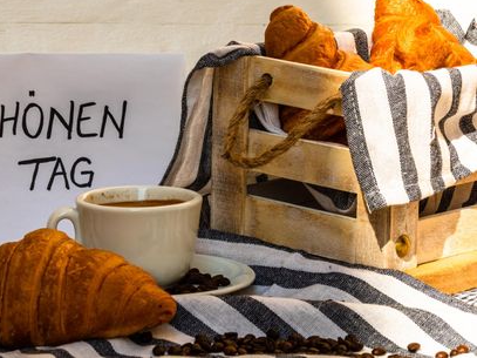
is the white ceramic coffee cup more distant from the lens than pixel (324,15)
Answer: No.
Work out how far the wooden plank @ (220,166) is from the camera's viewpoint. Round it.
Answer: 1.6m.
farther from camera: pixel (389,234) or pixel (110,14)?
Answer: Pixel (110,14).
